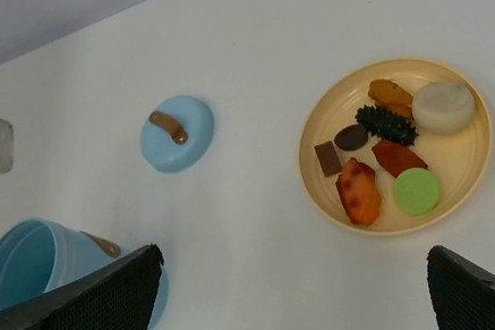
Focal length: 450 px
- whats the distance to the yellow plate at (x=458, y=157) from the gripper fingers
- 335 millimeters.
